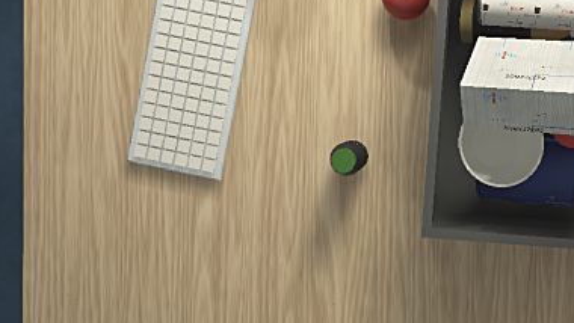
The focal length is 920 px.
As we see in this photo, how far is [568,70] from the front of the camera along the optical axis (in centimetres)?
98.2

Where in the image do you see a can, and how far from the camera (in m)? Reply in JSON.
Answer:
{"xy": [535, 5], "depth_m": 1.060}

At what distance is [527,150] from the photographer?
42.80 inches

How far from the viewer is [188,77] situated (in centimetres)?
127.4

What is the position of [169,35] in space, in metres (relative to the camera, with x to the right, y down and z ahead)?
(-0.154, -0.170, 1.278)

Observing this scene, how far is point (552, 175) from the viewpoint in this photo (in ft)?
3.548

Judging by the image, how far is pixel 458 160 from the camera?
122.8cm

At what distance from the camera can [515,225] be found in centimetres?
113.6

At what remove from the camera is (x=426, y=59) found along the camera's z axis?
1229mm

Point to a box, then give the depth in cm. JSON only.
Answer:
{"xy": [540, 86], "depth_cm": 96.9}

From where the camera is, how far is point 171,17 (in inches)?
50.12
